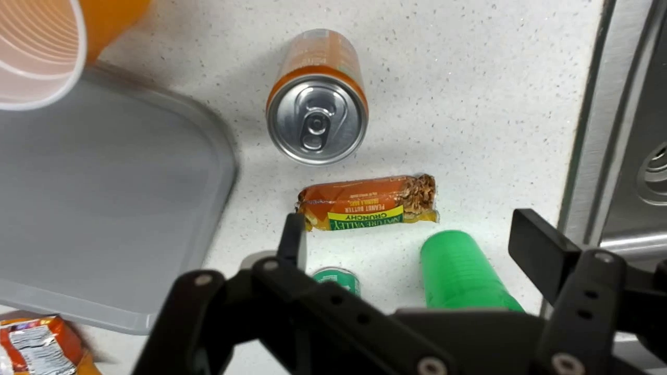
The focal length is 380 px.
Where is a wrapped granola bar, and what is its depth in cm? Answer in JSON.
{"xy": [359, 204], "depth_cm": 32.9}
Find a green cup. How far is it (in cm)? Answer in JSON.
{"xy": [461, 271], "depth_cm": 32.7}
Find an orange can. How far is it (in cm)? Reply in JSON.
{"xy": [316, 114], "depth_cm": 20.1}
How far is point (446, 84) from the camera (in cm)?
29.9
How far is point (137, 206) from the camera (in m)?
0.36
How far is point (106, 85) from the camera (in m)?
0.29
